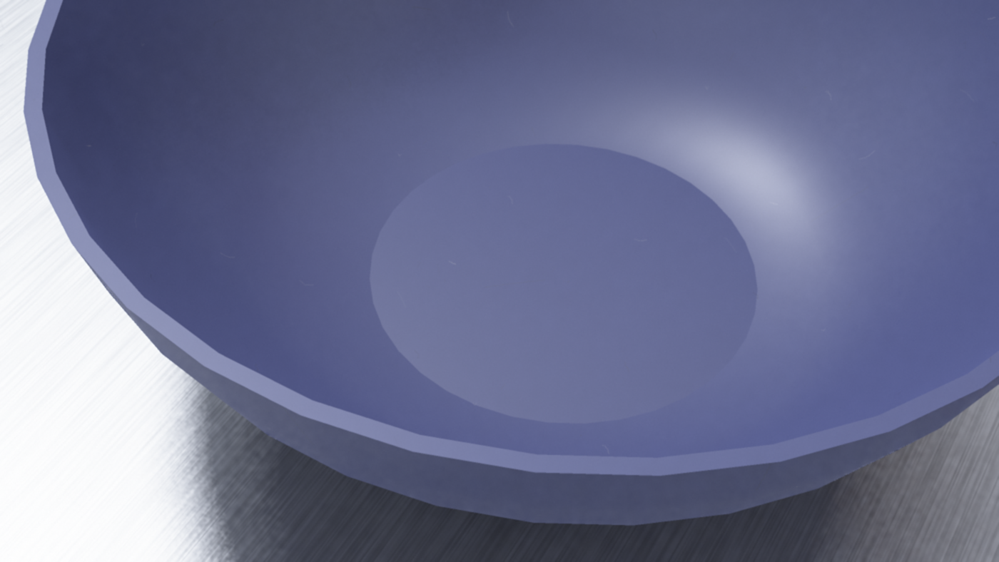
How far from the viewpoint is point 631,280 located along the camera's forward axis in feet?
1.037

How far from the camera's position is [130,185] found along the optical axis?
28.3cm

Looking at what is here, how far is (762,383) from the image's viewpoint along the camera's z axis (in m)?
0.295

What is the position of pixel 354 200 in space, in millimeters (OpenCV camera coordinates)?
(-31, -17, 328)

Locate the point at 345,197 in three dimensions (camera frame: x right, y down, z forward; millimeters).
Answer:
(-33, -18, 328)

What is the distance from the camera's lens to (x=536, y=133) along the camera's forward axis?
346mm

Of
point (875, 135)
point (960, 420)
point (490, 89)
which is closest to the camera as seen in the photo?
point (960, 420)

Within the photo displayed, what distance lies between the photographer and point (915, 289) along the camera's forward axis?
295 mm

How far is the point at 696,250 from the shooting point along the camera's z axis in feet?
1.058

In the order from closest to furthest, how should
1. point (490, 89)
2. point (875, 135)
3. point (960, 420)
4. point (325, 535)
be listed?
1. point (325, 535)
2. point (960, 420)
3. point (875, 135)
4. point (490, 89)

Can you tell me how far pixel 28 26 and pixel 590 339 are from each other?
6.57 inches

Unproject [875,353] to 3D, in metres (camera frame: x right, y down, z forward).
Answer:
(0.070, 0.013, 0.288)

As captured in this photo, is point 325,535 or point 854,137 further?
point 854,137

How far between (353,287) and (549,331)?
1.60 inches

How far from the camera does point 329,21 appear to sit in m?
0.338

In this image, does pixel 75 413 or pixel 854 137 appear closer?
pixel 75 413

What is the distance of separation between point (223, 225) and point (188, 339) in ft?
0.273

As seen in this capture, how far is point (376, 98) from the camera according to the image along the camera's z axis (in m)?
0.341

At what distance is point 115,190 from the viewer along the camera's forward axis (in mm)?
277

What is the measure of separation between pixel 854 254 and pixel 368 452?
134mm

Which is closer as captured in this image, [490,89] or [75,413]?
[75,413]

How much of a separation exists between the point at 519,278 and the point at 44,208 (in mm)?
104
